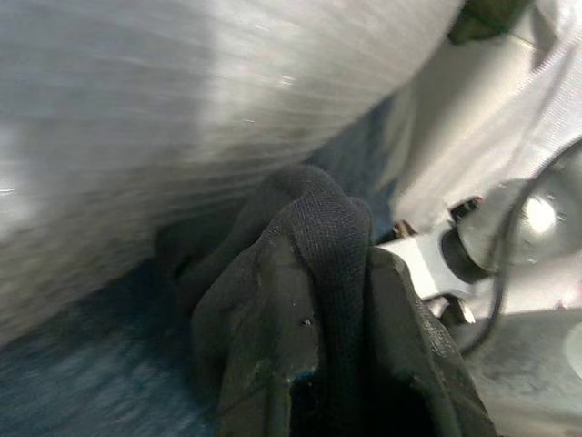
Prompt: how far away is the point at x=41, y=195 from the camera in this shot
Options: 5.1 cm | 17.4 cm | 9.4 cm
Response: 9.4 cm

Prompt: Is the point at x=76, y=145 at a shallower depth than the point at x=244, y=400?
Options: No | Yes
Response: No

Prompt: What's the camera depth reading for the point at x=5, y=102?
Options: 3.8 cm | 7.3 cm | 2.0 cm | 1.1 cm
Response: 7.3 cm

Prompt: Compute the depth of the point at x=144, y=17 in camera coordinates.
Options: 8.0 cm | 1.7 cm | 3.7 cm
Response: 8.0 cm

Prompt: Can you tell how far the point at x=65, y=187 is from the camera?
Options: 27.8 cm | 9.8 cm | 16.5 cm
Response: 9.8 cm

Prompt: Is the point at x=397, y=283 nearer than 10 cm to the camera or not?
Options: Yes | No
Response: Yes

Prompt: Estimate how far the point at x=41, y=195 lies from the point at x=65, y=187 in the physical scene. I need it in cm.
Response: 0.6 cm

